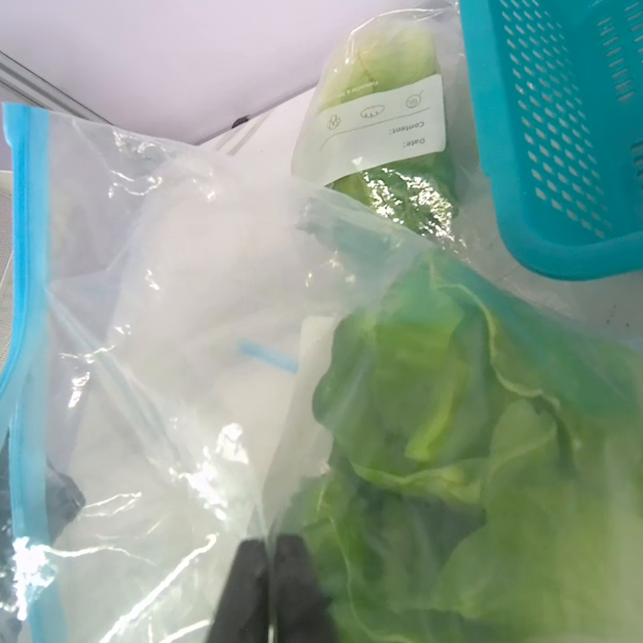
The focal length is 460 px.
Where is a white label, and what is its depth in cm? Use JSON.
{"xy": [386, 127], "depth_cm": 29.1}
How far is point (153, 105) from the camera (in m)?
0.710
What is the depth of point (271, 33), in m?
0.528
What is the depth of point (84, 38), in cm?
61.1
